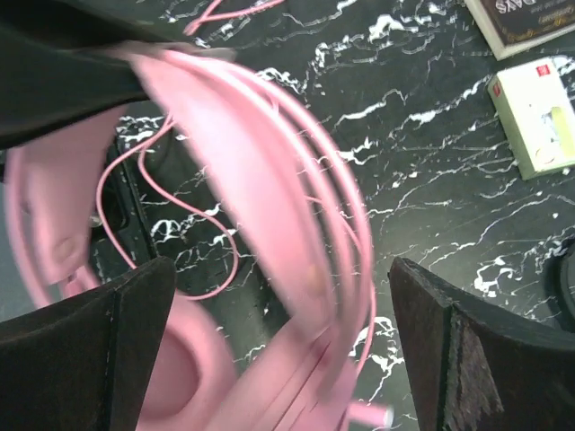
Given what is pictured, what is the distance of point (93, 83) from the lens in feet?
0.36

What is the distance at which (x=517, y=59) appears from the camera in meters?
0.42

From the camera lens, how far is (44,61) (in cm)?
9.7

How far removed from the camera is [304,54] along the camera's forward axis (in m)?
0.47

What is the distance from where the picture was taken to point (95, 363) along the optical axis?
9.2cm

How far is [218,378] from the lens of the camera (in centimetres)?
19.0

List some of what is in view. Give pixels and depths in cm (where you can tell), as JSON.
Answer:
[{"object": "thin black cable", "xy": [563, 270]}, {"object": "white box", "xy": [542, 118], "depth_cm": 37.3}]

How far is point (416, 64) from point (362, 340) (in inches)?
12.45

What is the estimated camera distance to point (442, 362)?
9.5 centimetres

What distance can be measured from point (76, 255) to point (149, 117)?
0.33 meters

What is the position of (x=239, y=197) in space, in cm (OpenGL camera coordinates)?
(-1.6, 0.6, -12.8)

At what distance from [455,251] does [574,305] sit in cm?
11.1

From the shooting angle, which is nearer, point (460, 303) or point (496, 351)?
point (496, 351)

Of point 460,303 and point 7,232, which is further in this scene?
point 7,232

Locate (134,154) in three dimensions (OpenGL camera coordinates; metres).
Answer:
(-0.192, 0.076, -0.494)

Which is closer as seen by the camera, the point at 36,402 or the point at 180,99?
the point at 36,402

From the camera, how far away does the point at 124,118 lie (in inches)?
20.00

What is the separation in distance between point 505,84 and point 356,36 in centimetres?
18.0
